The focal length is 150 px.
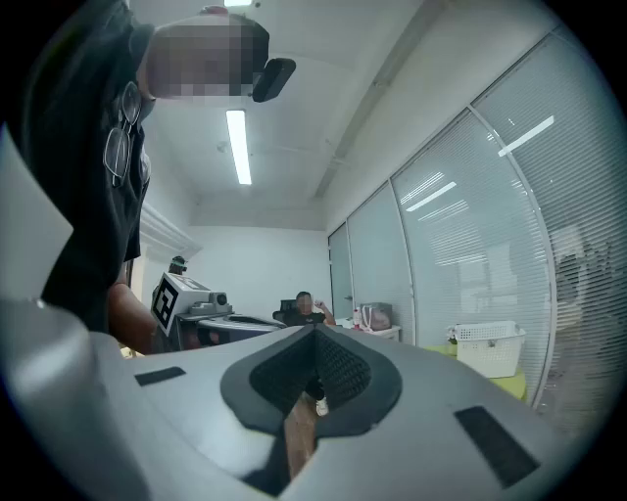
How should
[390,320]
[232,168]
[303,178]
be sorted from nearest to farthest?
1. [390,320]
2. [232,168]
3. [303,178]

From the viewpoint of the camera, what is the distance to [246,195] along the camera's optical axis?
3.164 metres

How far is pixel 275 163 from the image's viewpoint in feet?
8.493

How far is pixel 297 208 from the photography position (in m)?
3.489

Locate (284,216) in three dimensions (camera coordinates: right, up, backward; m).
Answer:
(-0.729, 0.808, -3.339)

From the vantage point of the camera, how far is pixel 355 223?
2330 millimetres

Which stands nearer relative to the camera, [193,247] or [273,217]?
[193,247]

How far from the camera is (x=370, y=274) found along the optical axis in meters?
1.902

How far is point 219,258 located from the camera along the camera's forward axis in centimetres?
271.2

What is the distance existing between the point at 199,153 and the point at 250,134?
1.001m

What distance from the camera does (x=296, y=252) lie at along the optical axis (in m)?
3.189

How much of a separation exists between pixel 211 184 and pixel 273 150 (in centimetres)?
163.6

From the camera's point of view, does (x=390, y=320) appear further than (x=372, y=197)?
No

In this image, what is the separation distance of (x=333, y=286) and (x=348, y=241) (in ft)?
3.608

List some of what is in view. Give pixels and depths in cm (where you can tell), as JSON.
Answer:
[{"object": "yellow-green table", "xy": [515, 386]}, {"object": "white slatted basket", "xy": [487, 348]}, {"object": "seated person", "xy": [303, 311], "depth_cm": 176.1}]

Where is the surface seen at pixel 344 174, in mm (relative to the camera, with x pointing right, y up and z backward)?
(547, 1492, -2656)

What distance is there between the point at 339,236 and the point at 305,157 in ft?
5.531

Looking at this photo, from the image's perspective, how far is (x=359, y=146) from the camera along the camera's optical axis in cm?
211.5
